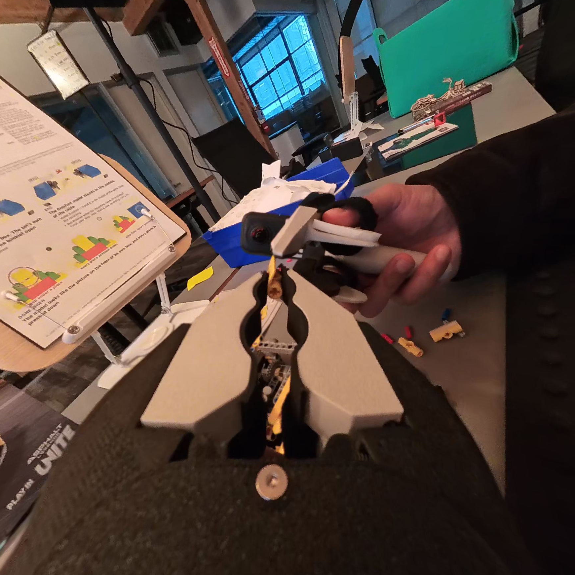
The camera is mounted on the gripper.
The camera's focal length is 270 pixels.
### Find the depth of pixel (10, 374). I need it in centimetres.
About 261 centimetres.

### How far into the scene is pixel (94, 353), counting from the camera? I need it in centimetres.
About 258 centimetres.

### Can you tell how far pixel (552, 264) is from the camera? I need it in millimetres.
About 235 millimetres.

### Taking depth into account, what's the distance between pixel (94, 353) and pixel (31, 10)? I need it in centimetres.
About 380 centimetres.

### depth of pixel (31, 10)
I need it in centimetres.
About 292 centimetres.

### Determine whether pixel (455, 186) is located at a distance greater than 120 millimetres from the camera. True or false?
True.

